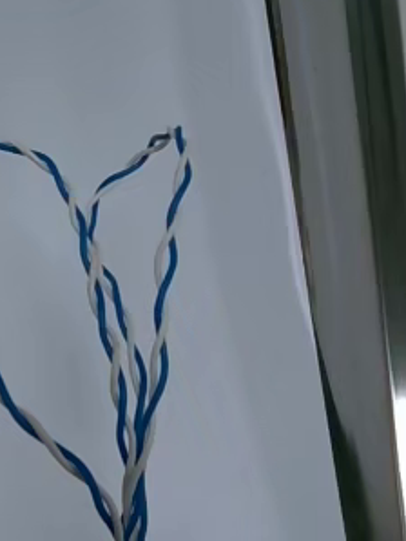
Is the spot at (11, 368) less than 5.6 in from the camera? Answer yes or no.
no
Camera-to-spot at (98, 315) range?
It's 7.7 in away.
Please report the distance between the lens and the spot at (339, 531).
The spot at (339, 531) sits about 8.6 in away.
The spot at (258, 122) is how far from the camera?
Roughly 7.5 in from the viewpoint.
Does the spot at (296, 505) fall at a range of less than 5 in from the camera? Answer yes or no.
no
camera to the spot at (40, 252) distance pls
The depth is 7.6 in.
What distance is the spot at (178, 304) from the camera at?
It's roughly 7.9 in from the lens.
